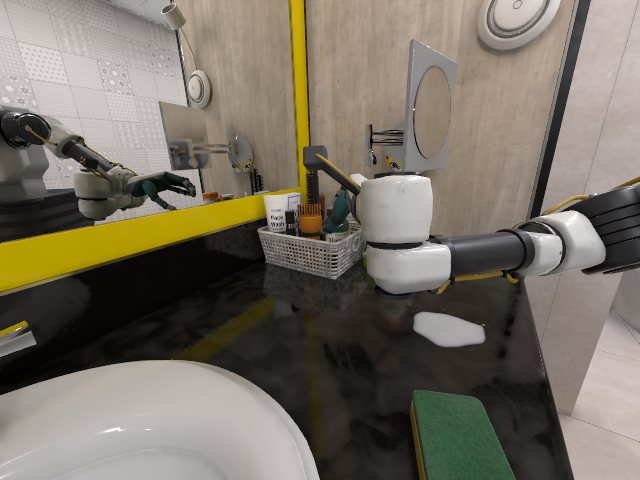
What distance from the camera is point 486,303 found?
474mm

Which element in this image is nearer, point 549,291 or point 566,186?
point 566,186

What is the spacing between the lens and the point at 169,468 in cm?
25.9

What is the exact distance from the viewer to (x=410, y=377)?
1.057 ft

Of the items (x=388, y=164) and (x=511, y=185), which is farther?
(x=388, y=164)

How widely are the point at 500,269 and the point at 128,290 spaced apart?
0.55 meters

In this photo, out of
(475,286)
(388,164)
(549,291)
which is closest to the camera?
(475,286)

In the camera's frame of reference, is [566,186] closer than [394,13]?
No

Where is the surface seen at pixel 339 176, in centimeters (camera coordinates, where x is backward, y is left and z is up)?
(-30.9, -2.3, 7.5)

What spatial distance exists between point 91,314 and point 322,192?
1.955ft

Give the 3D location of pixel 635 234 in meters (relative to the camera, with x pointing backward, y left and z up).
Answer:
(-0.296, -0.358, 0.006)

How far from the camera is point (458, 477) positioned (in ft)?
0.64

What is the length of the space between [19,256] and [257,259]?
41.8 centimetres

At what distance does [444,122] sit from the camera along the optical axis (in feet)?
1.72

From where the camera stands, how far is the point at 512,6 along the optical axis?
0.48 m

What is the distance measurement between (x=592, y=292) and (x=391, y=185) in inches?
48.14

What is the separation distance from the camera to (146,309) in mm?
465

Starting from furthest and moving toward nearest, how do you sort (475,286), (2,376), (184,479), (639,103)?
1. (639,103)
2. (475,286)
3. (2,376)
4. (184,479)

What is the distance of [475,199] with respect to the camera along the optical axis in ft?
2.05

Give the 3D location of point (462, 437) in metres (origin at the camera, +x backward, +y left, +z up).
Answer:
(-0.222, -0.122, -0.169)

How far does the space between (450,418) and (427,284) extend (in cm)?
12.2

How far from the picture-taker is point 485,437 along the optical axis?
222 millimetres

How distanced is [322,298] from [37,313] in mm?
413
